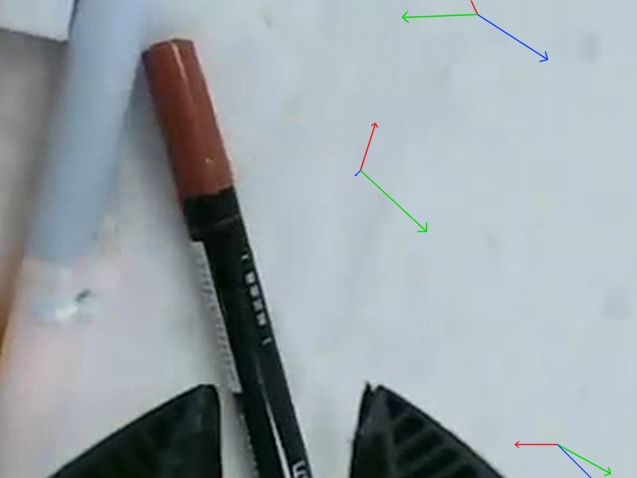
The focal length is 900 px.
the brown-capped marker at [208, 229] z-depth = 0.156 m
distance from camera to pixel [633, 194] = 0.177 m
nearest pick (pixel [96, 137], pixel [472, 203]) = Pixel [96, 137]
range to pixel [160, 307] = 0.165 m
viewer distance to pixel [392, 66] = 0.166 m
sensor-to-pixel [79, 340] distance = 0.161 m
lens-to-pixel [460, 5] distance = 0.166 m
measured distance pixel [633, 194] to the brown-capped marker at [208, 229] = 0.083 m
